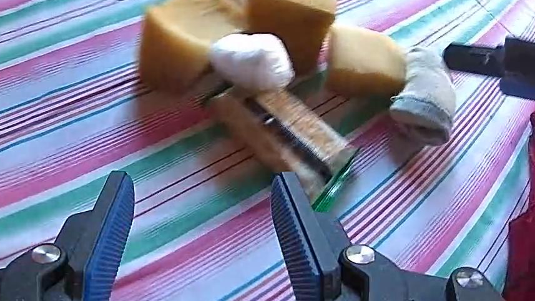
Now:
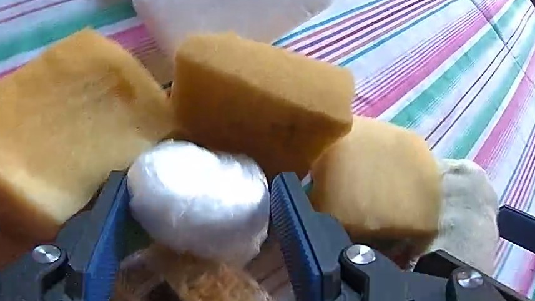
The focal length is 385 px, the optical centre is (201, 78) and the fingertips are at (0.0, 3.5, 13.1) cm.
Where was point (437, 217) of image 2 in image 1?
[404, 73]
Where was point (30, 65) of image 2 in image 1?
out of view
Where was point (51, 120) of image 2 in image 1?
[192, 18]
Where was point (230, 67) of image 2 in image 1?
out of view
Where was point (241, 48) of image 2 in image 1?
out of view
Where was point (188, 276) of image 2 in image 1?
[261, 96]
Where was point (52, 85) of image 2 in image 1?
[189, 5]
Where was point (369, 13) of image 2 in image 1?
out of view
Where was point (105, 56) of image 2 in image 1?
out of view
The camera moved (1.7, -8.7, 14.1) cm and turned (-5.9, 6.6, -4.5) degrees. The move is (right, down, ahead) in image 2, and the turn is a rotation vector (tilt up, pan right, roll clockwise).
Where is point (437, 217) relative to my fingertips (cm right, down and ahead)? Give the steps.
Same point in image 1: (404, 73)
Lens distortion: too large to triangulate
Estimated depth ≈ 14.8 cm
Right of the camera ≈ 11.1 cm
Down from the camera ≈ 6.5 cm
From the fingertips = (right, down, depth) - fingertips = (11.1, 6.5, 14.8) - (0.0, 3.5, 13.1) = (11.1, 3.0, 1.7) cm
Between the fingers? no
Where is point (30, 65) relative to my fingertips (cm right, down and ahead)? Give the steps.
Same point in image 1: out of view, so can't triangulate
Estimated depth ≈ 12.9 cm
Right of the camera ≈ -6.2 cm
Down from the camera ≈ -0.5 cm
From the fingertips = (right, down, depth) - fingertips = (-6.2, -0.5, 12.9) - (0.0, 3.5, 13.1) = (-6.2, -4.0, -0.2) cm
Between the fingers? no
